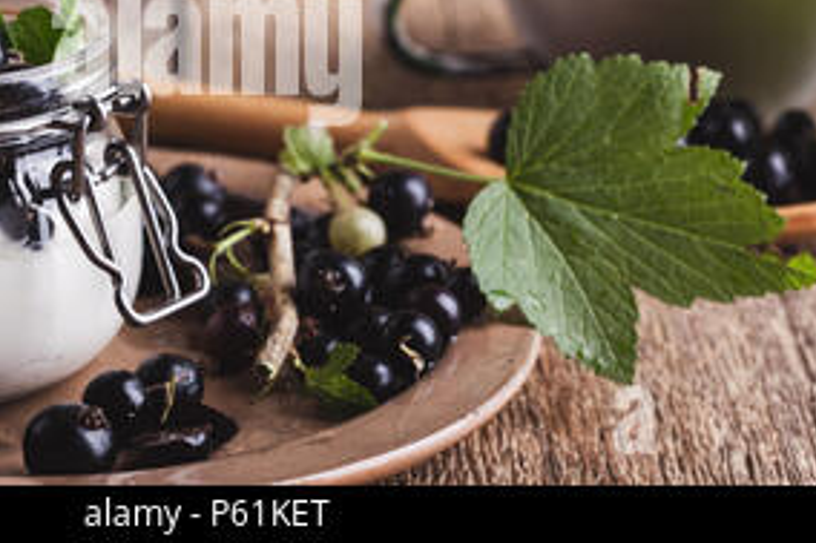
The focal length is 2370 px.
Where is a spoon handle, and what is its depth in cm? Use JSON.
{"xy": [245, 122], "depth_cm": 56.3}
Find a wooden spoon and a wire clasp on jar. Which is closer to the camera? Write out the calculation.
Wooden spoon: at (400, 139), depth: about 55.8 cm
Wire clasp on jar: at (147, 196), depth: about 45.5 cm
Depths: 45.5 < 55.8
Closer to the camera: wire clasp on jar
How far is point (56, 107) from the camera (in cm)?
44.4
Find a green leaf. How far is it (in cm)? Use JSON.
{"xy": [619, 211], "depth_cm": 46.3}
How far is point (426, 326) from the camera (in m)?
0.453
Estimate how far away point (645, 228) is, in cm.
46.0
